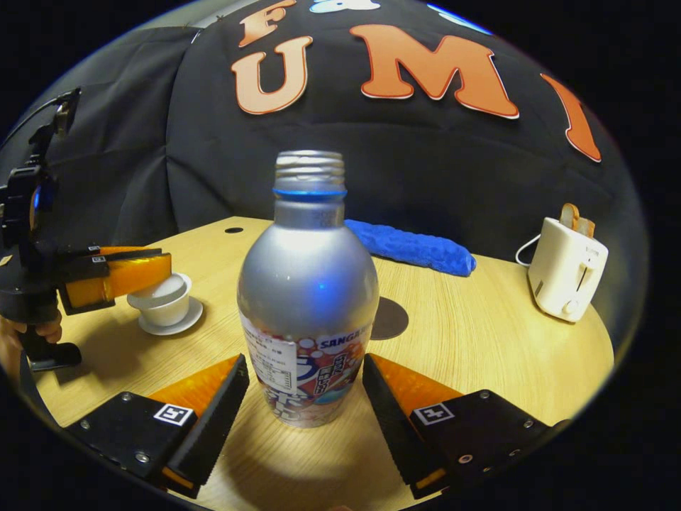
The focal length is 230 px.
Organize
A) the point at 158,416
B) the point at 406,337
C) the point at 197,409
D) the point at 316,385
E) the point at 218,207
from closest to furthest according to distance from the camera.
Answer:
the point at 158,416
the point at 197,409
the point at 316,385
the point at 406,337
the point at 218,207

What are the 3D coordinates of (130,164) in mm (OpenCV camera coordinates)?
(-669, -385, 486)

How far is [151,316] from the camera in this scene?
0.175m

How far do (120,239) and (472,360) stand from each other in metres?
1.024

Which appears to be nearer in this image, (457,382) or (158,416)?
(158,416)

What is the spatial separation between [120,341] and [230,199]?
575 mm

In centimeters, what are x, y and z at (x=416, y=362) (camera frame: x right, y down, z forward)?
(8.0, 11.4, 19.8)

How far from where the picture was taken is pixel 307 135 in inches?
20.09

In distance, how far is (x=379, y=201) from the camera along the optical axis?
54.5 cm

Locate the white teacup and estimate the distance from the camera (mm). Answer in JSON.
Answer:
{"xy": [166, 301], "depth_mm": 180}

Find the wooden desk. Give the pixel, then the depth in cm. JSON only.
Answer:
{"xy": [486, 341], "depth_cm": 22.3}

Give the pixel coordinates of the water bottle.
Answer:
[308,284]

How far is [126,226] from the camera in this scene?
56.2cm

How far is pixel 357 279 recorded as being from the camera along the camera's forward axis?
0.286ft

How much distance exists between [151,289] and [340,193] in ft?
0.706

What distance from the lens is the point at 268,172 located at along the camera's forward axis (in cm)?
60.6

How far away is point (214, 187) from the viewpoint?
24.17 inches

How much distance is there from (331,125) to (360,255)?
52.3cm

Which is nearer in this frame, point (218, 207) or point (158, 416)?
point (158, 416)

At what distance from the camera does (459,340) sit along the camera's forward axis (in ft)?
0.748
